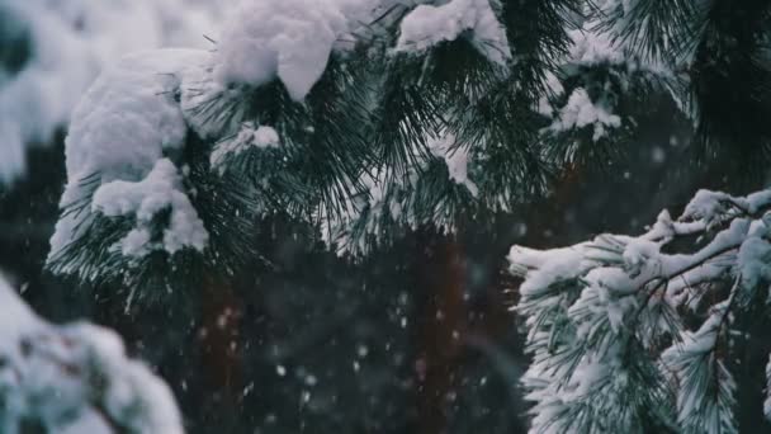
* **estimated 3D distance, the white snow patch @ (150, 207) to the clump of snow @ (128, 133) (inches):** 4.0
* **estimated 3D distance, point (187, 160) to point (341, 19) (inches):** 7.9
* **estimated 3D distance, point (547, 38) to point (216, 268) (inches):** 17.4
* **camera depth of the white snow patch @ (150, 207) (inches):** 32.6
* **estimated depth of the clump of snow @ (128, 133) (inches):** 35.1
* **depth at point (547, 38) (inches):** 40.7
* **point (341, 19) distance from viewpoint (inches):** 35.7
* **point (187, 160) distance from viewpoint (inches):** 35.4
